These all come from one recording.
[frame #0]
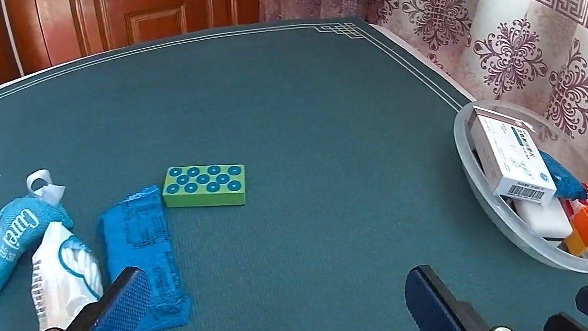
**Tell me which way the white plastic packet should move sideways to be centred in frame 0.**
right

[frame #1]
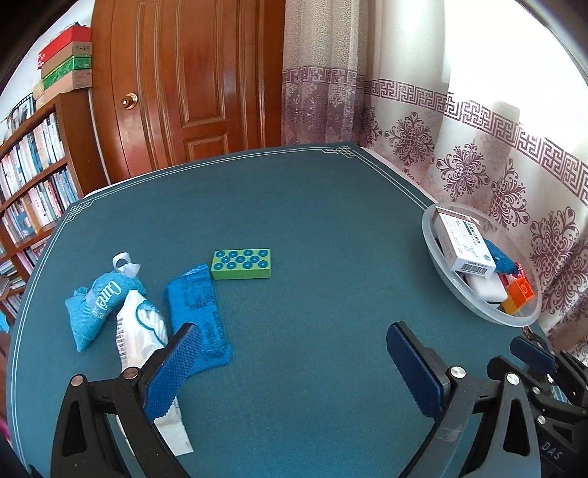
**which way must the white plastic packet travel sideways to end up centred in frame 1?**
right

